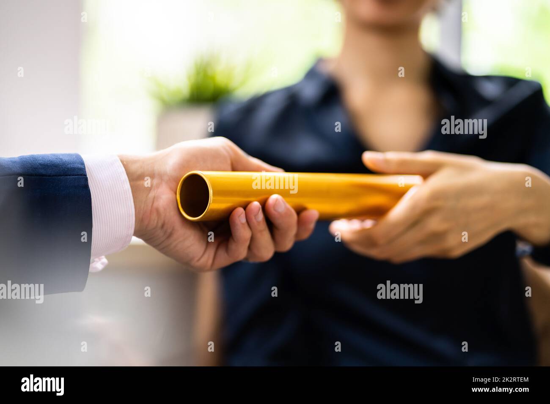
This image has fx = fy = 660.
Let me know how far beyond the shirt cuff at (108, 208) point (438, 310) sits along the viewing direction. [m] Format: JSON
=> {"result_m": 0.258}
The golden baton — depth? [m] Format: JSON
=> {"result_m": 0.539}
How far into the scene is point (354, 204), counting from the camera? [m] Format: JSON
=> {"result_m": 0.572}
Point (393, 11) vs point (445, 176): is the first one farther from the camera? Format: JSON
=> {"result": true}
What is the true 3D distance from the golden baton at (293, 189) to the shirt cuff at (108, 208)? [m] Format: JSON
=> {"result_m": 0.152}
